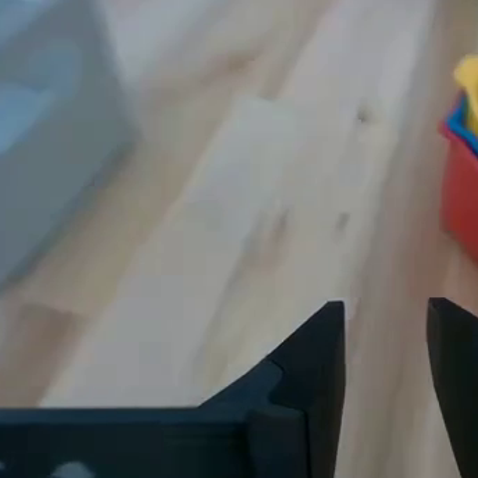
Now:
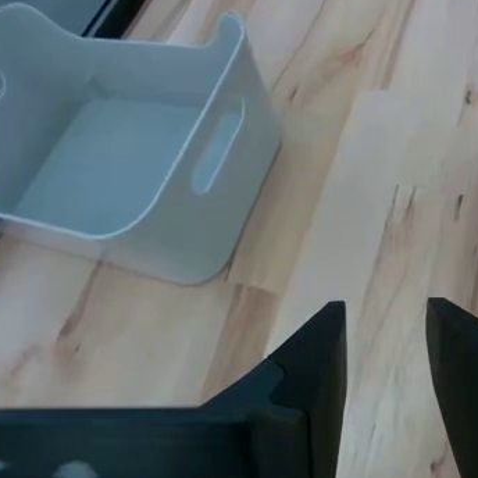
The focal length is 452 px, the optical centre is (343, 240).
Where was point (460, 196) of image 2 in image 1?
[345, 215]
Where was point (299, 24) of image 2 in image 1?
[184, 28]
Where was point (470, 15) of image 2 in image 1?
[369, 44]
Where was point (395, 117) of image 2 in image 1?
[278, 127]
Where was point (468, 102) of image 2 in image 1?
[363, 120]
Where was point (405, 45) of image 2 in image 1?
[298, 61]
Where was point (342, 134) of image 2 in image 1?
[213, 137]
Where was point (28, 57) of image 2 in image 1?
out of view
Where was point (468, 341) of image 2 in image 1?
on the gripper
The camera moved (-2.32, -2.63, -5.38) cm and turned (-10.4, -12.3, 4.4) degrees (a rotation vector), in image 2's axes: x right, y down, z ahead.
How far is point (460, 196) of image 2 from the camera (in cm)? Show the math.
Same point in image 1: (345, 215)
Lens distortion: small
Corrected for the turn = (345, 215) rotated by (10.4, 12.3, -4.4) degrees = (440, 125)
Disparity in y = 125 - 196 = -71 px
Pixels from centre = 125 - 240 = -115 px
Depth = (focal length · move down - pixels from centre · move ahead) / disparity = (452 · (-2.63) - (-115) · (-5.38)) / (-71) = (-1188.76 - 618.7) / (-71) = -1807.46 / (-71) = 25.5 cm
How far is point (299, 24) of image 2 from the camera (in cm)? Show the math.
Same point in image 1: (184, 28)
Lens distortion: small
Corrected for the turn = (184, 28) rotated by (10.4, 12.3, -4.4) degrees = (257, -56)
Disparity in y = -56 - 24 = -80 px
Pixels from centre = -56 - 240 = -296 px
Depth = (focal length · move down - pixels from centre · move ahead) / disparity = (452 · (-2.63) - (-296) · (-5.38)) / (-80) = (-1188.76 - 1592.48) / (-80) = -2781.24 / (-80) = 34.8 cm
